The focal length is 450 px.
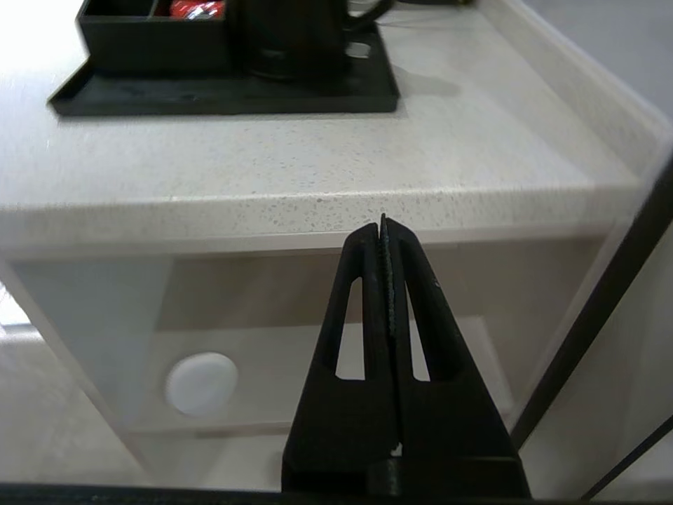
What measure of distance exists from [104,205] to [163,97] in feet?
0.54

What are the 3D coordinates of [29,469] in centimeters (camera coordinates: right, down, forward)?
(-70.8, 50.0, 104.4)

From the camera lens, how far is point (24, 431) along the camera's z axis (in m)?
1.11

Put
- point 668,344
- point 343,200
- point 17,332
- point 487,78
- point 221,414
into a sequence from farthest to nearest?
1. point 17,332
2. point 221,414
3. point 487,78
4. point 668,344
5. point 343,200

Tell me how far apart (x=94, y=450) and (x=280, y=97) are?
1020 millimetres

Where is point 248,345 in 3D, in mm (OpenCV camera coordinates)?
(-138, 147, 716)

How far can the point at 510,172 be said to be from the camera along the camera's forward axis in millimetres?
377

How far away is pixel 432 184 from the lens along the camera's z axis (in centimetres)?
36.2

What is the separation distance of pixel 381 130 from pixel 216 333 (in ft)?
1.49

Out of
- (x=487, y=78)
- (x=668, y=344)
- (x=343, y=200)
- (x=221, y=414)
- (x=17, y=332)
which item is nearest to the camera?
(x=343, y=200)

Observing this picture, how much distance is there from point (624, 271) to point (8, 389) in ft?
4.59

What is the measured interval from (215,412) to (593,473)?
19.37 inches

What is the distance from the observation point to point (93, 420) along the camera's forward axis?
1122mm

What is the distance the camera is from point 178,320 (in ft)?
2.44

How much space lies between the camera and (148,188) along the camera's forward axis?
35.5 centimetres

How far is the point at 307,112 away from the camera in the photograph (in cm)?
45.3

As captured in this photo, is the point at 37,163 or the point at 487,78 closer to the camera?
the point at 37,163

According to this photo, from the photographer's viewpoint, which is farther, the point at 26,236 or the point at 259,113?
the point at 259,113

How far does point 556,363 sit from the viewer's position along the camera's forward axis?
0.55m

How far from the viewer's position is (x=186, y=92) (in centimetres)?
47.2

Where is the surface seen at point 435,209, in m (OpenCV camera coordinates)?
(0.079, -0.033, 0.360)

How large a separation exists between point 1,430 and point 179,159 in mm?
1119

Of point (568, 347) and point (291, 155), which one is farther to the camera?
point (568, 347)
